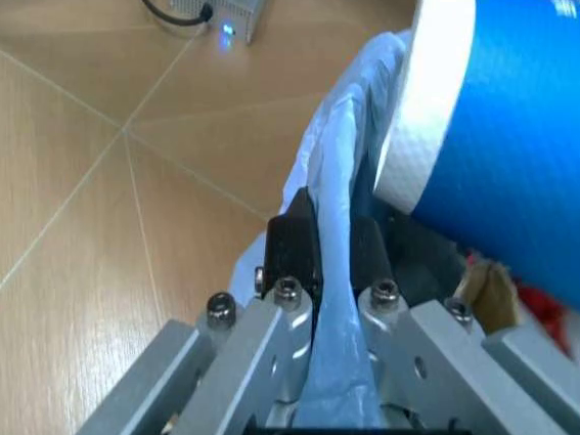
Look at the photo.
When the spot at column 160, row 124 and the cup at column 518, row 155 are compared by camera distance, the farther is the spot at column 160, row 124.
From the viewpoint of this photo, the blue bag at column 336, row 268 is 9.8 centimetres away.
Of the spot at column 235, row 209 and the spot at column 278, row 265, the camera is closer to the spot at column 278, row 265.
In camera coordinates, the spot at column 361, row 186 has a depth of 13.0 centimetres.
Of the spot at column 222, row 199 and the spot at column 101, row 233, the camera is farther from the spot at column 222, row 199.
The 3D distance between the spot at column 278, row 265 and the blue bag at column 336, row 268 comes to 1.7 centimetres.
